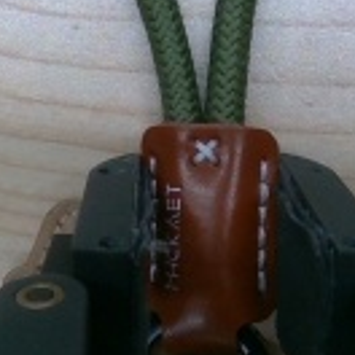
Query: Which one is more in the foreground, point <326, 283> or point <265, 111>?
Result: point <326, 283>
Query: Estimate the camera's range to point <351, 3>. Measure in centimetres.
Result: around 10.7 centimeters
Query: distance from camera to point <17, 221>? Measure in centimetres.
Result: around 11.5 centimeters
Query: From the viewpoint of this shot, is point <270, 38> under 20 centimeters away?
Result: yes
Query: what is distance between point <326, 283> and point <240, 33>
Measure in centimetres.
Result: around 4.0 centimeters
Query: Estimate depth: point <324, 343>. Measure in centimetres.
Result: around 7.5 centimeters
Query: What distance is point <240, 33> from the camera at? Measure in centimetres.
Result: around 9.0 centimeters
